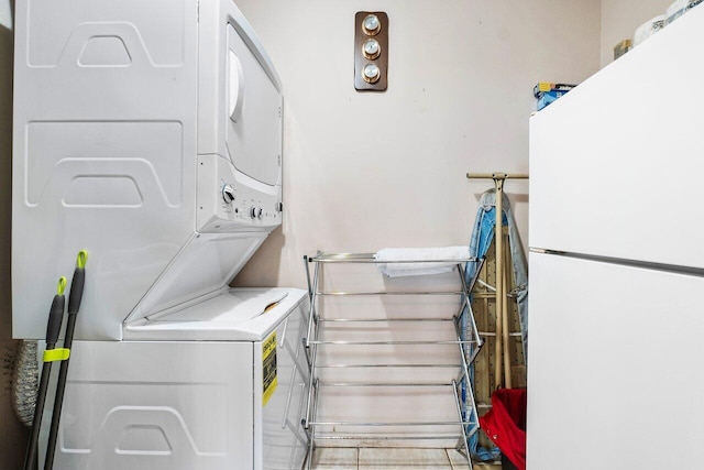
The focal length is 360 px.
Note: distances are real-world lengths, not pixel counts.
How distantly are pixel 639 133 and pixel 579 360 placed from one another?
0.54 m

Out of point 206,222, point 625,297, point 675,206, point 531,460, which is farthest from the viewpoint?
point 531,460

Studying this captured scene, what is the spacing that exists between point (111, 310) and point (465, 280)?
135 centimetres

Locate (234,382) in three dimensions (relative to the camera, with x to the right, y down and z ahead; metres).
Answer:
(-0.30, 0.38, 0.92)

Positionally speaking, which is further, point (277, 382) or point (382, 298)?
point (382, 298)

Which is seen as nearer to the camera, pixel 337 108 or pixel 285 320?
pixel 285 320

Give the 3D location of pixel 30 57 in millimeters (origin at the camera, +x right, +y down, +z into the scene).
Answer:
(-865, -476, 971)

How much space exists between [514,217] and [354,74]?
1.01m

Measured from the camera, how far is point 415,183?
171cm

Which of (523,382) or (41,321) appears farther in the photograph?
(523,382)

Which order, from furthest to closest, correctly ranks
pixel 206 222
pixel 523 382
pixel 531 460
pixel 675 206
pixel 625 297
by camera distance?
pixel 523 382 → pixel 531 460 → pixel 206 222 → pixel 625 297 → pixel 675 206

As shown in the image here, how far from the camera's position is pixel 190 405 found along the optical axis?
0.93 metres

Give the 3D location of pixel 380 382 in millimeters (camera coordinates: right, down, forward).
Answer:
(133, 701, 1716)

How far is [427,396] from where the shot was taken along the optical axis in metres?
1.71

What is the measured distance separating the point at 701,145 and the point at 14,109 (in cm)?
153

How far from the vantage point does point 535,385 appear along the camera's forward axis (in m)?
1.09

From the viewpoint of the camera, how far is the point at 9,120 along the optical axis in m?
1.10

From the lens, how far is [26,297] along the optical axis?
3.23 feet

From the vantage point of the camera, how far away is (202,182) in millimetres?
941

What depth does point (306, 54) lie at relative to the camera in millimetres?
1700

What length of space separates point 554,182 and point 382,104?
95cm

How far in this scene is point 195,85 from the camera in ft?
3.09

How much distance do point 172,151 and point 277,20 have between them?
1.09 meters
